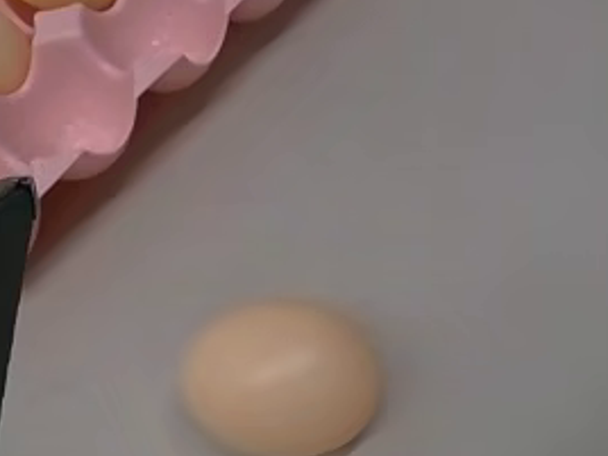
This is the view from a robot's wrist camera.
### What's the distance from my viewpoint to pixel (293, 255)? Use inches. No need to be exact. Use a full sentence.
Pixel (293, 255) is at a depth of 11 inches.

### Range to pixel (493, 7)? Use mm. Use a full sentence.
Pixel (493, 7) is at a depth of 325 millimeters.

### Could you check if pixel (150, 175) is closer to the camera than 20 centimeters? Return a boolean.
False

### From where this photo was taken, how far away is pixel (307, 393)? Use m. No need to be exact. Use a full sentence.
The camera is separated from pixel (307, 393) by 0.21 meters.

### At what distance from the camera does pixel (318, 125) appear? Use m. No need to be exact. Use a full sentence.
The estimated depth of pixel (318, 125) from the camera is 0.30 meters.

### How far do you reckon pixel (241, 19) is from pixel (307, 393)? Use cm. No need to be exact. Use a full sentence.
distance from pixel (241, 19) to pixel (307, 393) is roughly 16 centimeters

